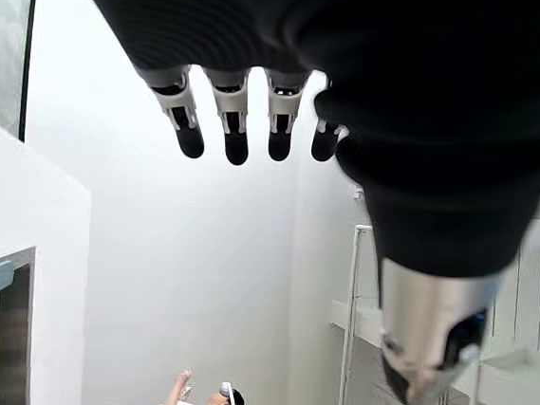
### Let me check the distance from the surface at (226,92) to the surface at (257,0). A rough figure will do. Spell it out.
Eight centimetres.

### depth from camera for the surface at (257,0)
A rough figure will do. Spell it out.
Six centimetres.

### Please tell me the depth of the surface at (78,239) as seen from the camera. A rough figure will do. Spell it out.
Eighty centimetres.

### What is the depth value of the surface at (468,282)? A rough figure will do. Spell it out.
Six centimetres.

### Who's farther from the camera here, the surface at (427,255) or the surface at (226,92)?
The surface at (226,92).

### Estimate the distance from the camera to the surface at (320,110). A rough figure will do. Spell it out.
Seven centimetres.

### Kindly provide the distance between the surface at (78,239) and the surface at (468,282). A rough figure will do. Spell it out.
Ninety-two centimetres.

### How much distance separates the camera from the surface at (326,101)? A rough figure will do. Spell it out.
Six centimetres.

